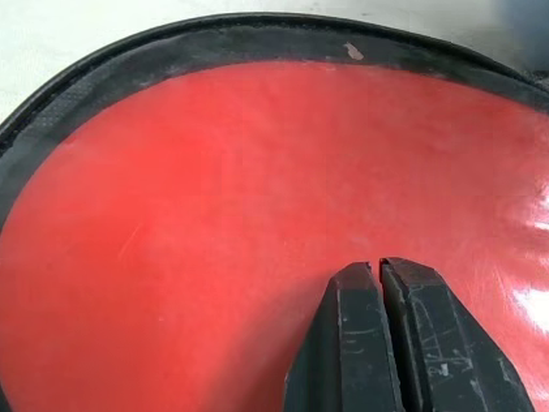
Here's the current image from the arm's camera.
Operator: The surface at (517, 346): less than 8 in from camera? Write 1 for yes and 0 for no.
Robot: 1
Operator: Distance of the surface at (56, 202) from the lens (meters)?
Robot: 0.112 m.
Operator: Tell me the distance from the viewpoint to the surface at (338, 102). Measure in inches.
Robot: Looks like 5.6 in.
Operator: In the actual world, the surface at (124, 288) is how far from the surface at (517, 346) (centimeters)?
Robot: Around 8.0 cm.
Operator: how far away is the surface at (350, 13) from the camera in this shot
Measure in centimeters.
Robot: It's about 20.6 cm away.
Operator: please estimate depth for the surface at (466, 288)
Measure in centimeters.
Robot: It's roughly 10.9 cm from the lens.
